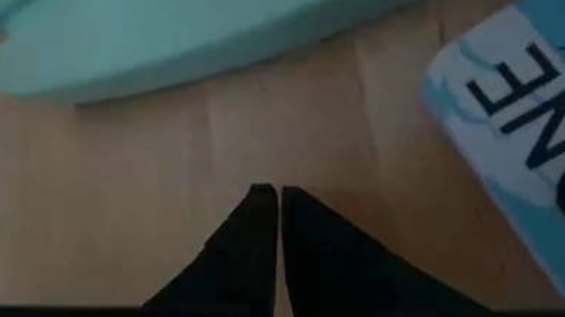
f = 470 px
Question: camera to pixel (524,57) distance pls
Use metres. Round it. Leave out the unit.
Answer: 0.09

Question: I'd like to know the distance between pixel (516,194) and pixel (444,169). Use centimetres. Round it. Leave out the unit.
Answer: 2

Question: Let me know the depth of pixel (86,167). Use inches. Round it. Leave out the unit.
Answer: 6

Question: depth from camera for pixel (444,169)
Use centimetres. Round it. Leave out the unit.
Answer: 11

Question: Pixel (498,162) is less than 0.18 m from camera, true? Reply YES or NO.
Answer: YES

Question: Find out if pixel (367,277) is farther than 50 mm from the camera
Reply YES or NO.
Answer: YES

